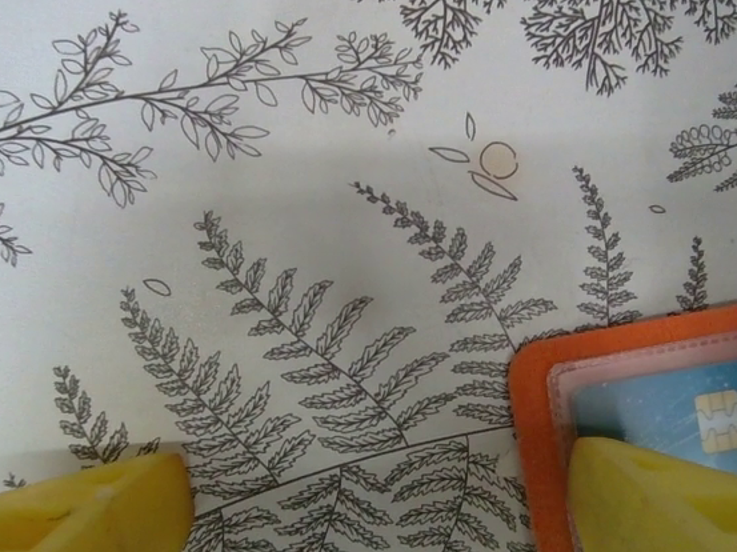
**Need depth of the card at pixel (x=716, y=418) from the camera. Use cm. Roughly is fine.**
10 cm.

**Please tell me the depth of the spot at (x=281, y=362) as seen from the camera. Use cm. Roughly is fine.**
10 cm.

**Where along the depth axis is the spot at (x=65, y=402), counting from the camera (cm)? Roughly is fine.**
9 cm.

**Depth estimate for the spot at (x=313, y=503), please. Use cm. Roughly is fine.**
10 cm.

